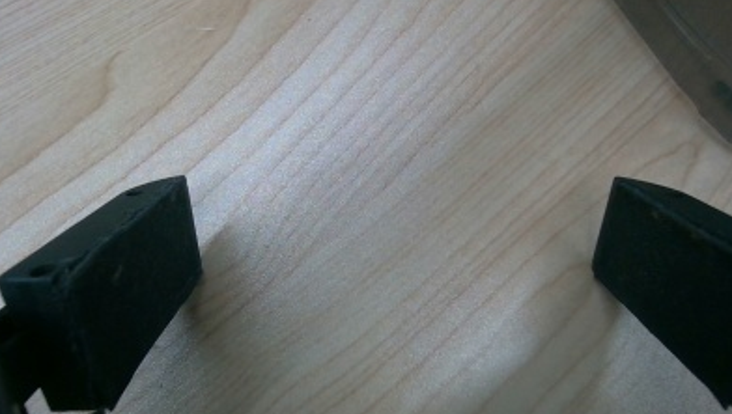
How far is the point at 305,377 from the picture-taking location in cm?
8.8

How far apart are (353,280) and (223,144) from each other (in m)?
0.051

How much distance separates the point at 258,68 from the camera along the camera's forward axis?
11.8 centimetres

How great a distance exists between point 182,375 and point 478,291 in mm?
69

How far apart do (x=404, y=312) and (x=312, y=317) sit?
2.1 centimetres

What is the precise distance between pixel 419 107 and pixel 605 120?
0.172 ft

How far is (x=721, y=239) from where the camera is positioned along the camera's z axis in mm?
61

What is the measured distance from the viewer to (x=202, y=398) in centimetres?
8.7

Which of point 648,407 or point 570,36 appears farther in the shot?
point 570,36

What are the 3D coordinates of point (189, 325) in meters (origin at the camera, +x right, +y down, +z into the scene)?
(-0.040, 0.027, 0.092)

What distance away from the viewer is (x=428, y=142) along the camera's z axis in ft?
0.359

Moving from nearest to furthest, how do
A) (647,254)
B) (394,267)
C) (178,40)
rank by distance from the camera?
1. (647,254)
2. (394,267)
3. (178,40)

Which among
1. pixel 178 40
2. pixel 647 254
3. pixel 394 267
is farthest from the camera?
pixel 178 40

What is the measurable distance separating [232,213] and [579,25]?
11.8cm

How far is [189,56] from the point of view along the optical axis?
120mm

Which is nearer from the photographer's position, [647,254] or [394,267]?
[647,254]

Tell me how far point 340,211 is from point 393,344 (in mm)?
34

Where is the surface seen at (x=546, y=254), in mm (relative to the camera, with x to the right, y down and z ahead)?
(44, 12, 98)

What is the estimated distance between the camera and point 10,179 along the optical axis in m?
0.105

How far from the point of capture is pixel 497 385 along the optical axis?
8.8 centimetres

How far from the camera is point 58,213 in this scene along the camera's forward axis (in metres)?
0.102

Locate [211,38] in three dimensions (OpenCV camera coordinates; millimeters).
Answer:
(-47, -51, 122)

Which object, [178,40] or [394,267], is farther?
[178,40]
